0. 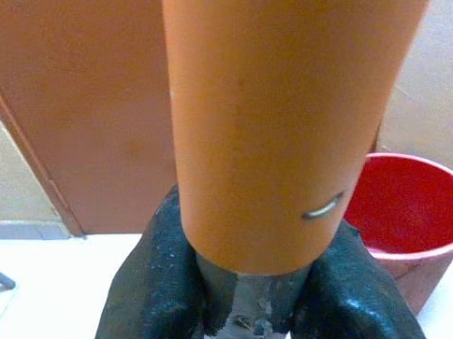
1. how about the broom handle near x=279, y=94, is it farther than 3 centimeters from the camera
yes
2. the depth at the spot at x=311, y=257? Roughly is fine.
6 centimeters
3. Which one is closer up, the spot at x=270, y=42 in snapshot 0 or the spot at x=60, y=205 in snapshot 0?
the spot at x=270, y=42 in snapshot 0
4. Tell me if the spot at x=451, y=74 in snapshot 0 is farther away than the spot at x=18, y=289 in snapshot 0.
no
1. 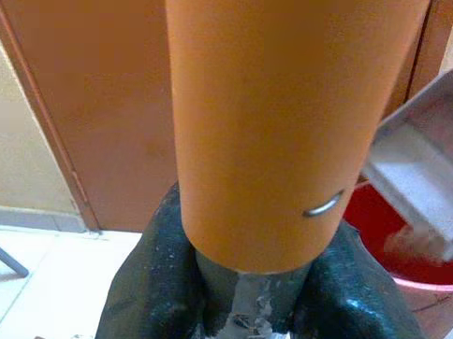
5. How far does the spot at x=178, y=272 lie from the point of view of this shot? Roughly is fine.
6 centimeters
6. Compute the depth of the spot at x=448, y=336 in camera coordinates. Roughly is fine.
81 centimeters
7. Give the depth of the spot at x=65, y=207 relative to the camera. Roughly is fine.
109 centimeters
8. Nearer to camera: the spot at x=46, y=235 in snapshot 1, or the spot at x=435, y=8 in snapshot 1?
the spot at x=435, y=8 in snapshot 1
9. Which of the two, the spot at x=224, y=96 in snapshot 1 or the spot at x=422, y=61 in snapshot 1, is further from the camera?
the spot at x=422, y=61 in snapshot 1
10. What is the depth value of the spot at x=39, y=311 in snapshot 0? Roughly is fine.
93 centimeters
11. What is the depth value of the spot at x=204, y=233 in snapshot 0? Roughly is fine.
6 centimeters
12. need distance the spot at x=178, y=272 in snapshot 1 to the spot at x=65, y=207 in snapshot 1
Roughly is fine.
113 centimeters
